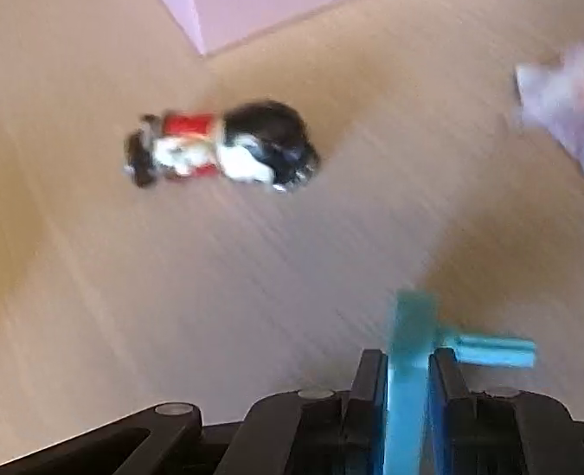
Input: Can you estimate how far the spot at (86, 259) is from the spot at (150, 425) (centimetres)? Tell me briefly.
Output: distance from the spot at (150, 425) to the spot at (86, 259) is roughly 15.8 cm
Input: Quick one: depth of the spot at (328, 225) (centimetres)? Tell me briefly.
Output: The spot at (328, 225) is at a depth of 23.7 cm.
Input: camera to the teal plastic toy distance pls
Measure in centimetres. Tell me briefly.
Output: Looking through the camera, the teal plastic toy is about 13.4 cm away.
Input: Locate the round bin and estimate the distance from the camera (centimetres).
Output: No round bin in view, so I can't say.
